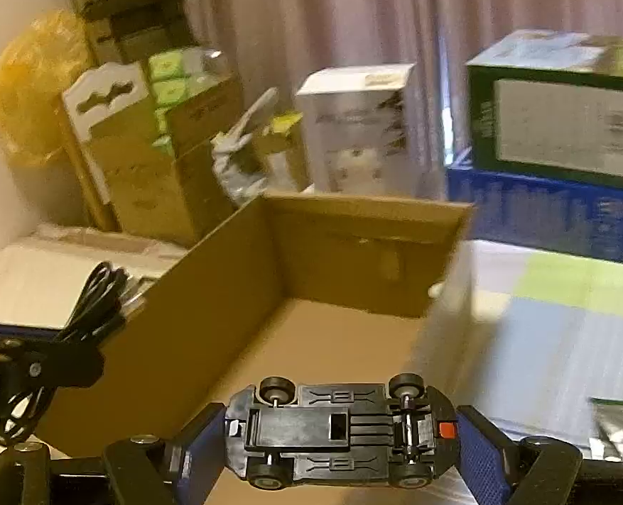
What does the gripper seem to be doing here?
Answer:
It seems to be moving a toy car into or out of a cardboard box.
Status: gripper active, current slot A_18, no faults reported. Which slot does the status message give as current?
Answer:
The current slot is A_18.
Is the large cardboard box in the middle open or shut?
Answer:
Open at the top
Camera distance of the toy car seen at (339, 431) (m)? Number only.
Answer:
0.125
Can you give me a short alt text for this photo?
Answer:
A gripper holds a toy car with its underside showing, in front of an open cardboard box on a cluttered table.
